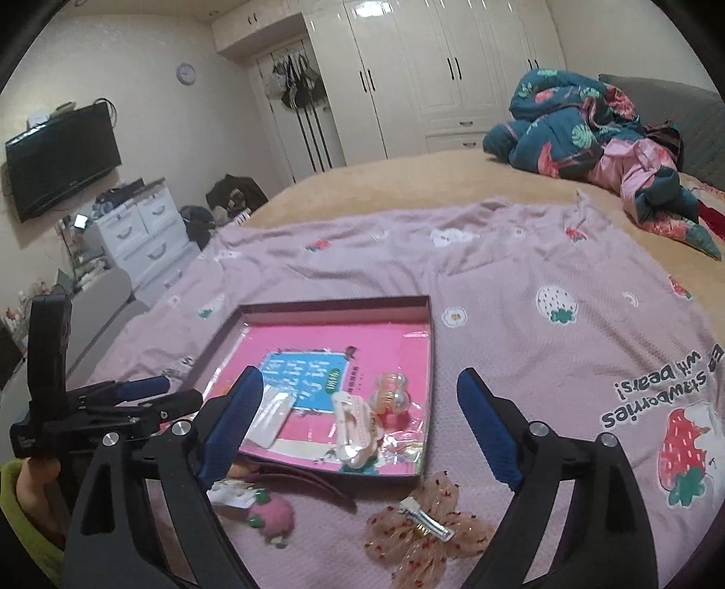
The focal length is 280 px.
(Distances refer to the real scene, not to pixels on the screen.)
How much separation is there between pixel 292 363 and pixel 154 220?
1444 mm

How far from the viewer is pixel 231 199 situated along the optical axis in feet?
6.508

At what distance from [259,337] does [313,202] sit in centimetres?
74.7

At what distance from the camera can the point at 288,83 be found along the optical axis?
7.956 ft

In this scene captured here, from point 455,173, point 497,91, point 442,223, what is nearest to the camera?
point 442,223

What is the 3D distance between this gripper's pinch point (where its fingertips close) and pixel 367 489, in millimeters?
147

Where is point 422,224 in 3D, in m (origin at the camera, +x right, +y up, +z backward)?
(0.134, 0.155, -0.569)

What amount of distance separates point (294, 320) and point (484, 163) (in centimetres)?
114.5

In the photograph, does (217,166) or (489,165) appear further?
(217,166)

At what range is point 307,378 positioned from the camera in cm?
31.9

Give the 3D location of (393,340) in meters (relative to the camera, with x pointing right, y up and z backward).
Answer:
(0.041, -0.053, -0.345)

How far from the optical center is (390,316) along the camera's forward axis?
1.211 feet

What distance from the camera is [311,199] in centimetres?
106.6

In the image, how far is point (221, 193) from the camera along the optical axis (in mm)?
2002

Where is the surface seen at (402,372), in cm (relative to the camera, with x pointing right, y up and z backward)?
(4.7, -8.3, -30.1)

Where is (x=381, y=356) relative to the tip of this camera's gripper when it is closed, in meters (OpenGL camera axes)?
(0.024, -0.034, -0.198)

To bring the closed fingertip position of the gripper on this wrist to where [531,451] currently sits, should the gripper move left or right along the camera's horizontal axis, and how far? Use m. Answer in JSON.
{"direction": "right", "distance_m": 0.049}

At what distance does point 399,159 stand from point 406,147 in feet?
3.462

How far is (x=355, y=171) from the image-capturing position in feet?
4.556

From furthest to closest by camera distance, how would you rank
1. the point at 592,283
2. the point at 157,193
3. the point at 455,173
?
the point at 157,193
the point at 455,173
the point at 592,283

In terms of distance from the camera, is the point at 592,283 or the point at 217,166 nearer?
the point at 592,283

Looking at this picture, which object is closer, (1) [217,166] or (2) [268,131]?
(1) [217,166]

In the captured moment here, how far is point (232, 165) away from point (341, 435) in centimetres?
279.8

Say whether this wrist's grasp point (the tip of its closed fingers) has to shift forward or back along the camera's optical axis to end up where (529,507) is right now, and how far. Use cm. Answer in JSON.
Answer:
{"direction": "back", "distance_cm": 8.9}

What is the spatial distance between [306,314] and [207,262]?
482 millimetres

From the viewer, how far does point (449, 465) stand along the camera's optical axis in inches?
7.88

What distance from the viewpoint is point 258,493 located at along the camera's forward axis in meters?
0.181
